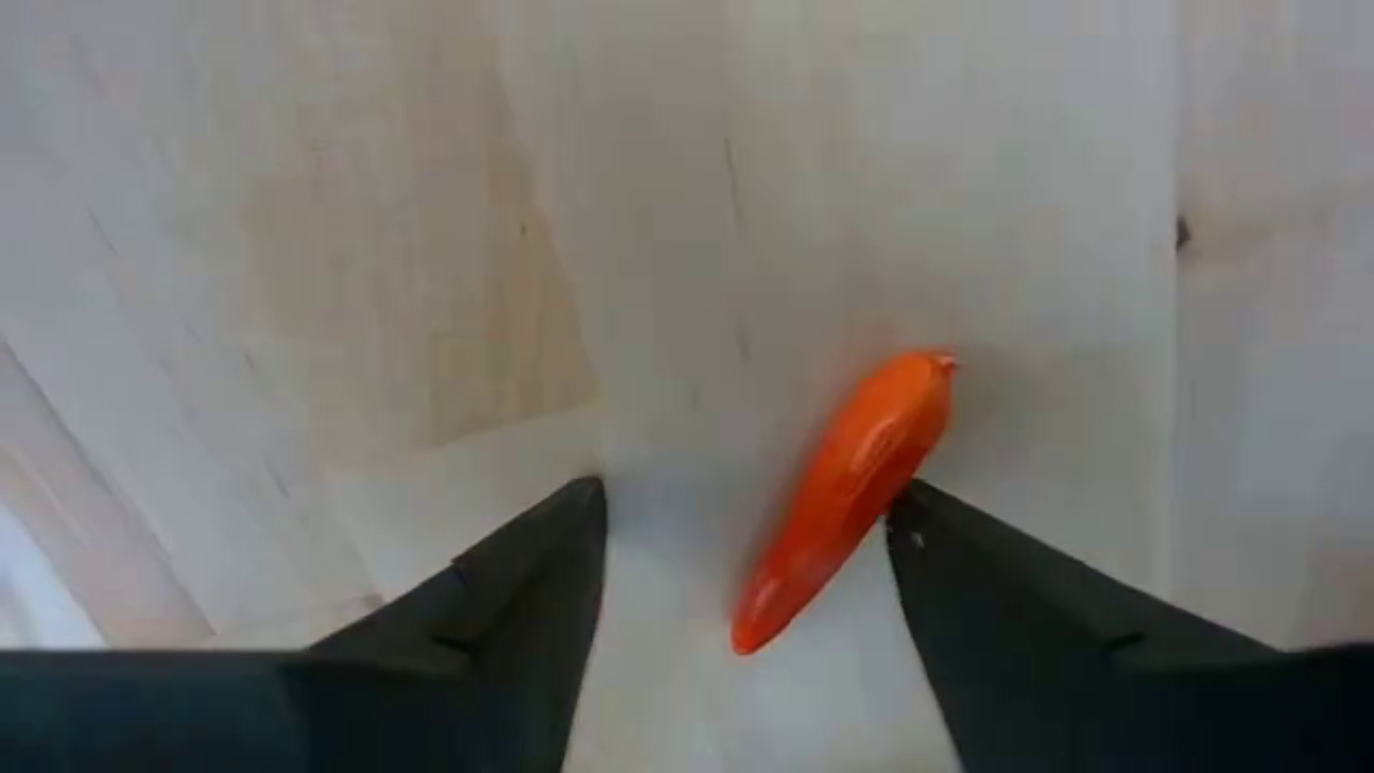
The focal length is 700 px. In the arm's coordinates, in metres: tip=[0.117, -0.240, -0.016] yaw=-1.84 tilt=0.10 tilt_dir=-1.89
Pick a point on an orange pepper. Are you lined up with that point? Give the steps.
Orange pepper: at (844, 494)
Where the gripper would land: (755, 514)
Error right in the picture ≈ 0.011 m
Error up in the picture ≈ 0.008 m
Picture right, in the arm's axes = (cos(yaw), sin(yaw)) = (cos(-1.84), sin(-1.84)) = (-0.266, -0.964)
Picture up, in the arm's axes = (-sin(yaw), cos(yaw)) = (0.964, -0.266)
Move = error right × picture right + error up × picture up = 0.011 × (-0.266, -0.964) + 0.008 × (0.964, -0.266) = (0.005, -0.013) m
Target = tip + move = (0.117, -0.240) + (0.005, -0.013) = (0.122, -0.253) m
Distance to move = √(0.005² + (-0.013)²) = 0.014 m
Lined up (within 0.02 m)? 0.014 < 0.02, so yes
